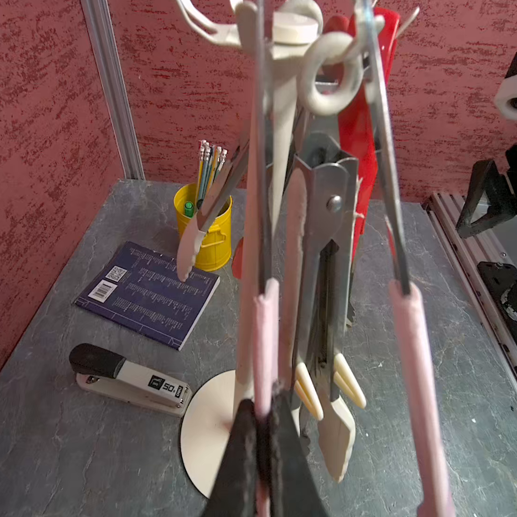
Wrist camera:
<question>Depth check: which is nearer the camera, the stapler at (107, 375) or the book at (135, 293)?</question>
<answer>stapler</answer>
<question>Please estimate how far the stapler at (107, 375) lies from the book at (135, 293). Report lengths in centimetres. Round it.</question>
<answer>15</answer>
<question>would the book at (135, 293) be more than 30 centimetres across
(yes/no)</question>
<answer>No</answer>
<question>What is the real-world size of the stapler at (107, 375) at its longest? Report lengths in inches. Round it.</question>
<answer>6</answer>
